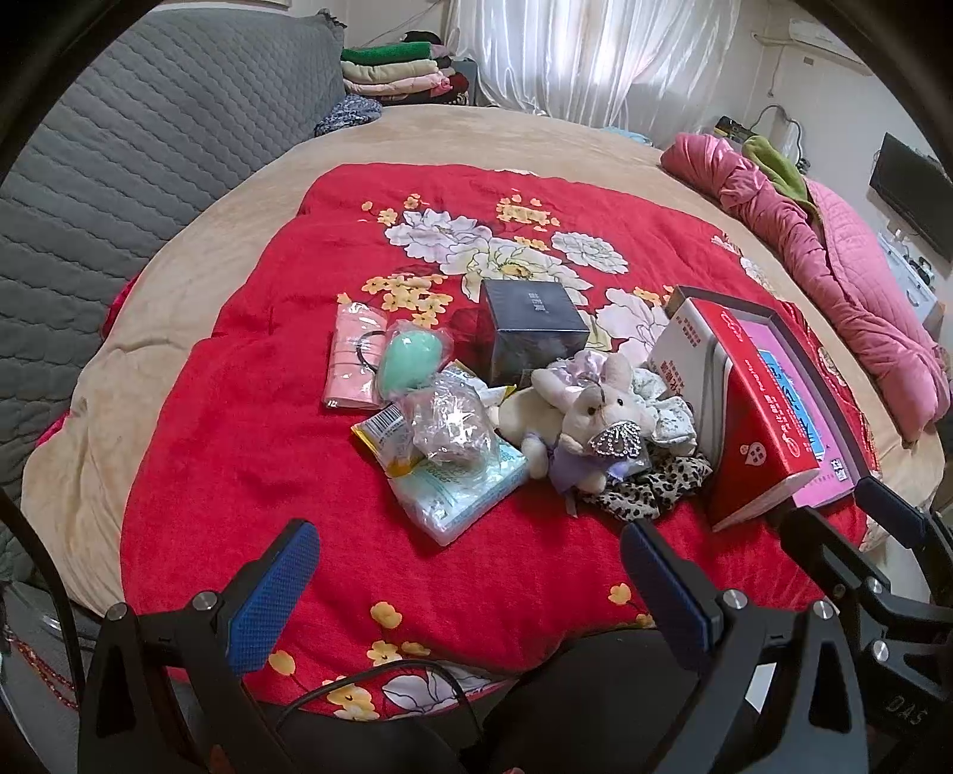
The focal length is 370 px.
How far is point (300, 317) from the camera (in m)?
0.317
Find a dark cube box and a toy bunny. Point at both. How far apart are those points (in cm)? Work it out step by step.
Dark cube box: pixel (528, 323), depth: about 26.0 cm
Toy bunny: pixel (573, 436), depth: about 20.2 cm
Offset across the image: about 8.1 cm
Depth offset = 26.0 - 20.2 = 5.8 cm
Straight-line distance = sqrt(offset across the image^2 + depth offset^2) = sqrt(8.1^2 + 5.8^2) = 10.0 cm
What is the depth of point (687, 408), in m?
0.250
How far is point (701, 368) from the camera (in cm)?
25.0
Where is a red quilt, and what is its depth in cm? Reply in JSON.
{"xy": [246, 452], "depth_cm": 23.0}
